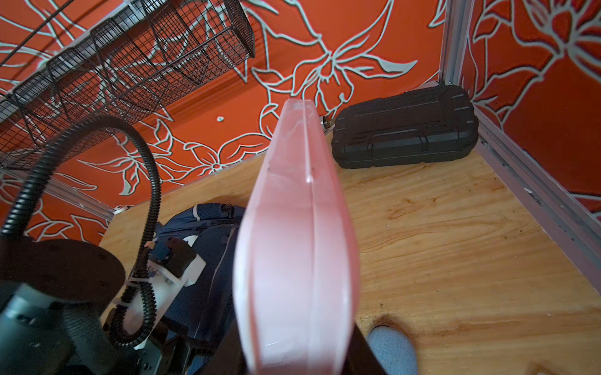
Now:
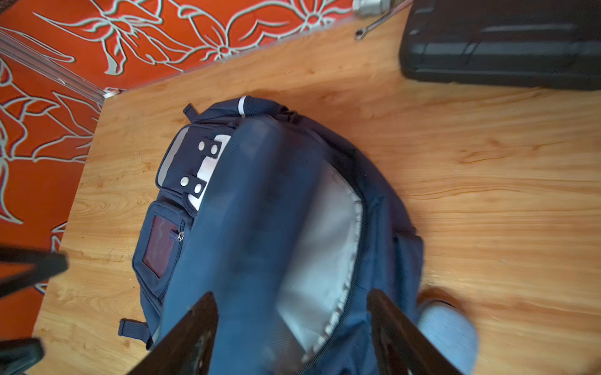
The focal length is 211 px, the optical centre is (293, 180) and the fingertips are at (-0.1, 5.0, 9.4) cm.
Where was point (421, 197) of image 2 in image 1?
[368, 250]
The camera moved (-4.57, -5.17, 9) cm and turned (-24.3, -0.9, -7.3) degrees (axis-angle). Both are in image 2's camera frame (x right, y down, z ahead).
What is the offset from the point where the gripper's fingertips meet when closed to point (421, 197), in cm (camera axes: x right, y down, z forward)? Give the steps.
Match in image 1: (368, 250)
Lens distortion: small
With the camera's turn undone = (368, 250) rotated by (24.3, 0.9, 7.3) degrees = (364, 167)
Shift in x = 364 − 421 = -57 px
Pixels from centre = 364 − 293 = 71 px
Depth = (focal length × move right − pixels from centre × move ahead) / shift = (211 × (-4.57) − 71 × 9) / (-57) = (-964.27 − 639) / (-57) = -1603.27 / (-57) = 28.1 cm
Right of the camera ≈ 17.2 cm
Down from the camera ≈ 2.1 cm
Offset = (right, down, depth) − fingertips = (17.2, 2.1, 28.1) − (-0.1, 5.0, 9.4) = (17.3, -2.9, 18.7) cm
If I closed now, would that point be between the fingertips? no
